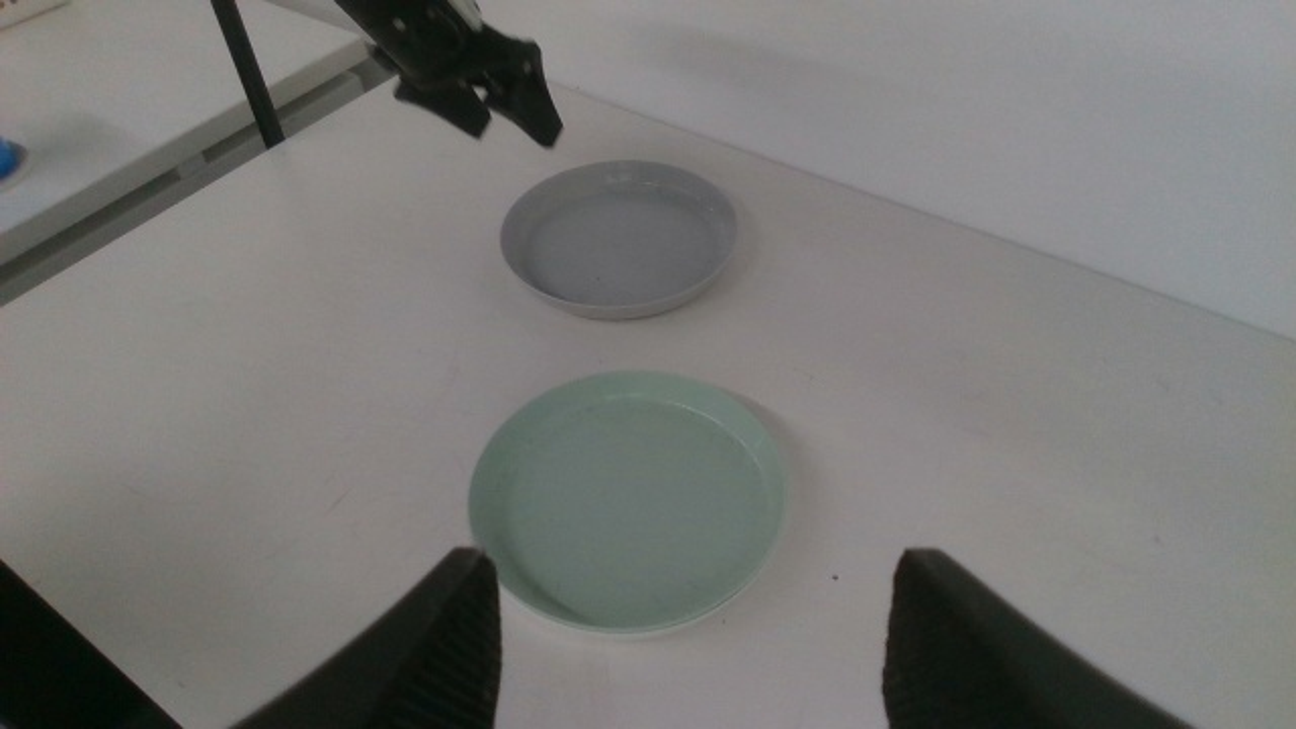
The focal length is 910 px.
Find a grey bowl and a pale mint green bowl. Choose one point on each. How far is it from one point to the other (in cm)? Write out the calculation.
Grey bowl: at (616, 239), depth: about 72.1 cm
Pale mint green bowl: at (630, 497), depth: about 54.3 cm
Offset in the image plane: about 17.9 cm
Depth offset = 72.1 - 54.3 = 17.8 cm
Straight-line distance = sqrt(offset in the image plane^2 + depth offset^2) = sqrt(17.9^2 + 17.8^2) = 25.2 cm
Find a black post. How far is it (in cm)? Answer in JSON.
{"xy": [250, 73], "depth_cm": 84.0}
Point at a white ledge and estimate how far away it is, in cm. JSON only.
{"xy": [122, 173], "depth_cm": 82.7}
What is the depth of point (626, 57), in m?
0.820
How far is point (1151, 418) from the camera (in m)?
0.567
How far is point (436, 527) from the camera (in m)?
0.544
